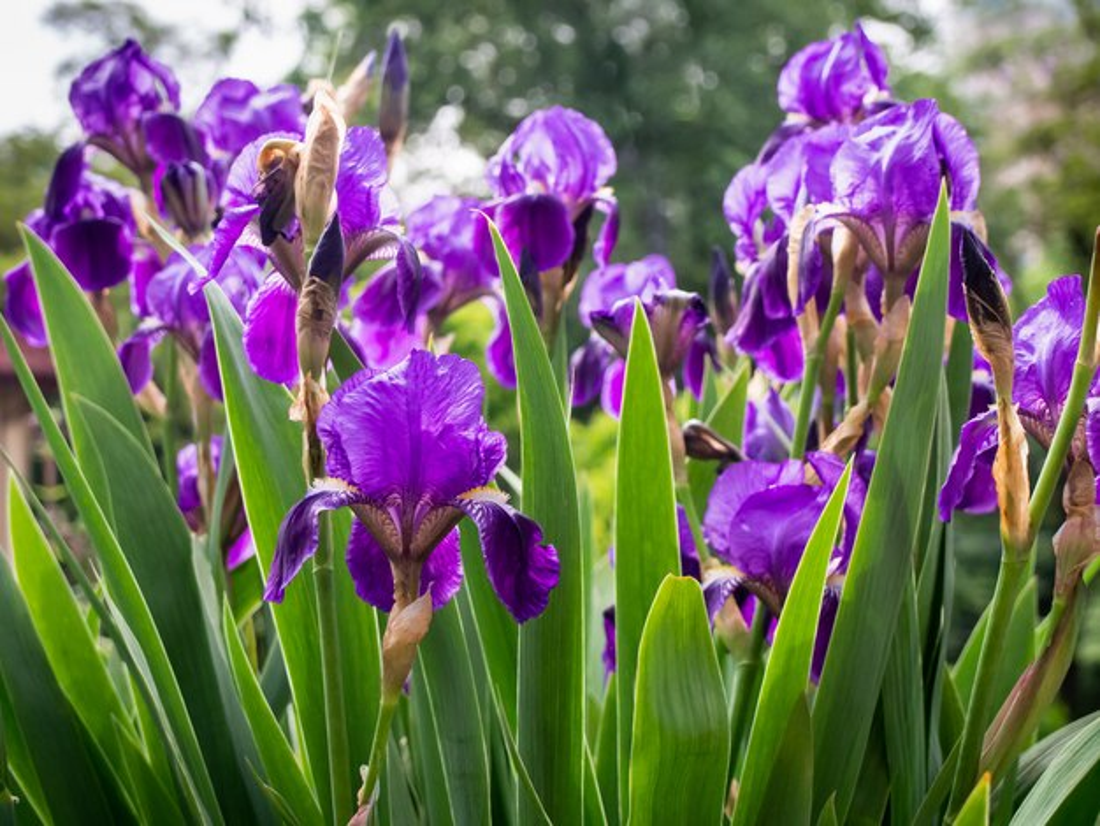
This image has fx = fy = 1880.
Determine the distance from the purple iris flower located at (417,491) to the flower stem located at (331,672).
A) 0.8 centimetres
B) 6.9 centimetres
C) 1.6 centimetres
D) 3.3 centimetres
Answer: B) 6.9 centimetres
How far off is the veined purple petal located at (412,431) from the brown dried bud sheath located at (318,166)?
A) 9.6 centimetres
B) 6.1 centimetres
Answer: A) 9.6 centimetres
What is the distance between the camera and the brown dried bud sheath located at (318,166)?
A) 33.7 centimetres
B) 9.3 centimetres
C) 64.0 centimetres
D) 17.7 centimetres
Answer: C) 64.0 centimetres
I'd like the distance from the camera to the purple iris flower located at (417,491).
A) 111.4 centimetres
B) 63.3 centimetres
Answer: B) 63.3 centimetres
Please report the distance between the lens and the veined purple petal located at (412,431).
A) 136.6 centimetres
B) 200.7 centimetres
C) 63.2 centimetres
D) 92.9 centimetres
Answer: C) 63.2 centimetres
